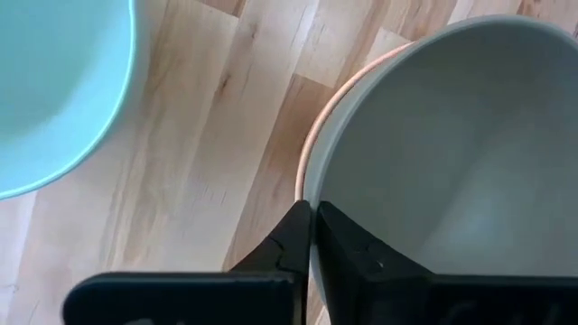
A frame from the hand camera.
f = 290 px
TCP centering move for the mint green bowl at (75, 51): Left: 146 mm, up: 61 mm
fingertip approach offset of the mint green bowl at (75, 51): 98 mm
